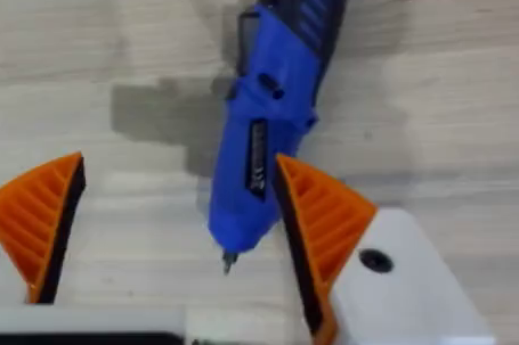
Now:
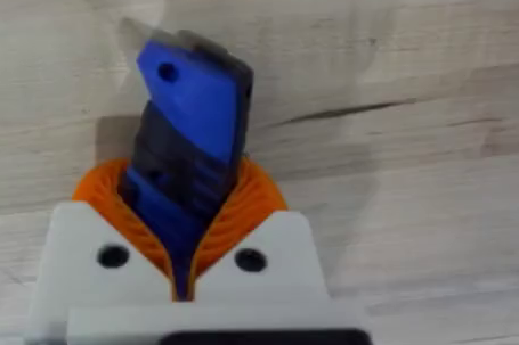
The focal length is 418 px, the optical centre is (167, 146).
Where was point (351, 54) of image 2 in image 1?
out of view
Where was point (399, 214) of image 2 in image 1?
[505, 94]
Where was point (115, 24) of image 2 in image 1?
out of view
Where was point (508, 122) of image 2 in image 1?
out of view
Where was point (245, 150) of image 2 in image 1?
[372, 22]
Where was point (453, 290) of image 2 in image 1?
out of view
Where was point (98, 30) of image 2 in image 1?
out of view
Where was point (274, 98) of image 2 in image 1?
out of view
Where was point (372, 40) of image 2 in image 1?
out of view
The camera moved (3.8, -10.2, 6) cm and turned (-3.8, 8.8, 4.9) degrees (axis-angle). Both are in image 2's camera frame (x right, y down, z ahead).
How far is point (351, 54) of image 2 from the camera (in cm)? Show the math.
In image 1: out of view, so can't triangulate
Depth ≈ 17.9 cm
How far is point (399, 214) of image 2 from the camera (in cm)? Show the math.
In image 1: (505, 94)
Lens distortion: small
Corrected for the turn = (505, 94) rotated by (3.8, -8.8, -4.9) degrees = (407, 49)
Disparity in y = 49 - 214 = -165 px
Pixels from centre = 49 - 146 = -97 px
Depth = (focal length × move down - pixels from centre × move ahead) / disparity = (418 × (-10.2) - (-97) × 6) / (-165) = (-4263.6 - (-582)) / (-165) = -3681.6 / (-165) = 22.3 cm
